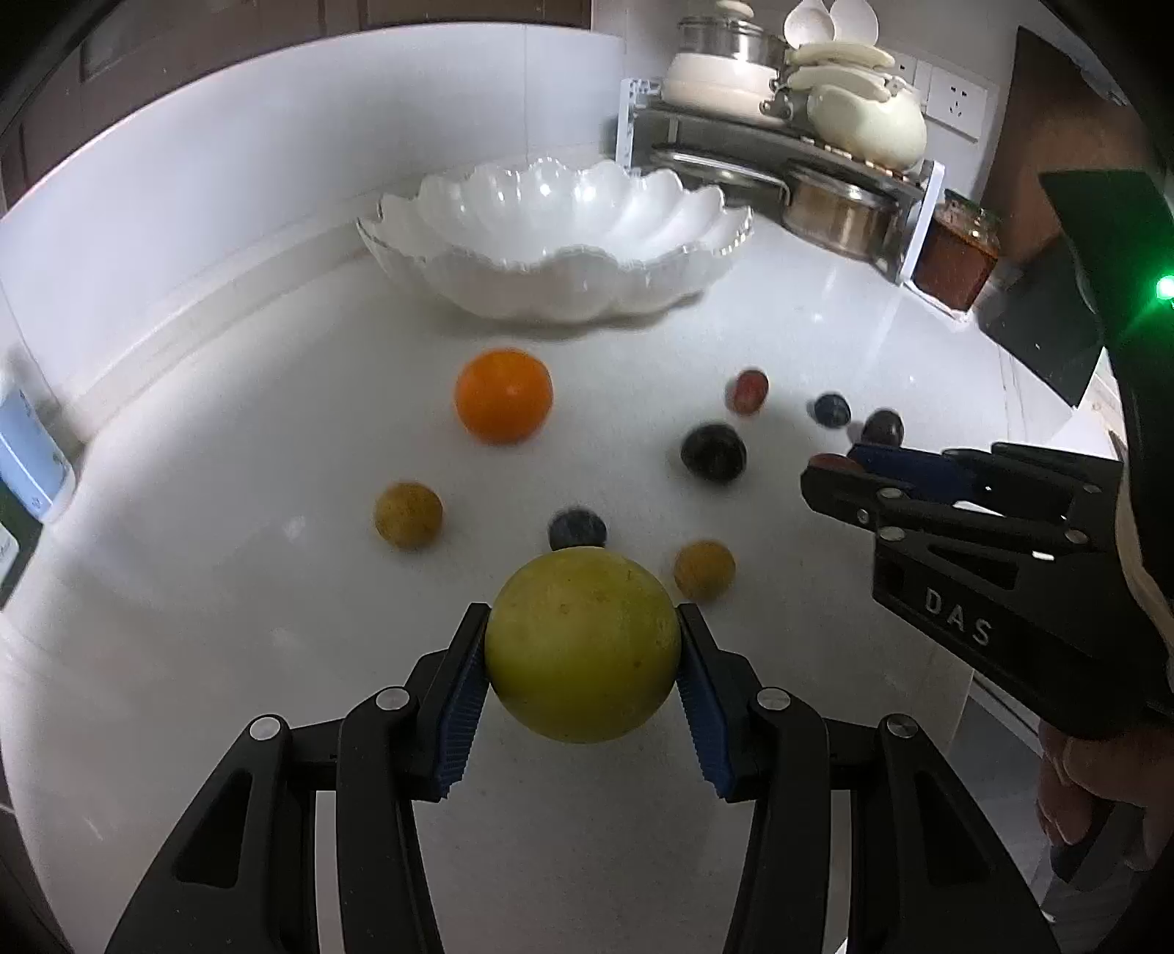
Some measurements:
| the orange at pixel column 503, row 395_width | 0.044m |
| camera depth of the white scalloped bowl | 0.347m |
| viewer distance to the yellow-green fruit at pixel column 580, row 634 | 0.088m |
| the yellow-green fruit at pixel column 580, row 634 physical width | 0.043m |
